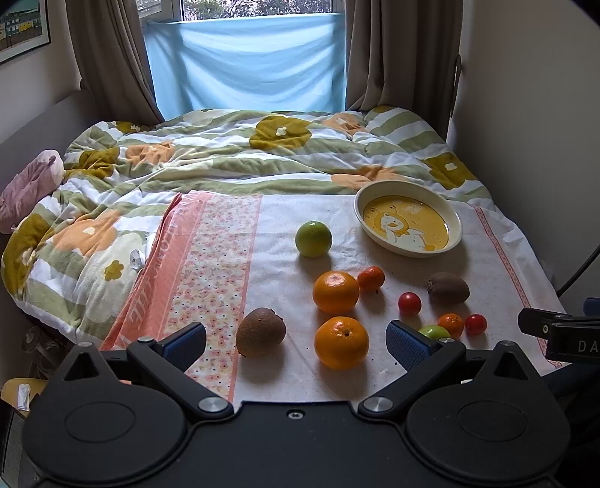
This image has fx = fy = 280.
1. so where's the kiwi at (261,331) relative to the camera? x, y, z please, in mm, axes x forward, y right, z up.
(304, -38, -78)
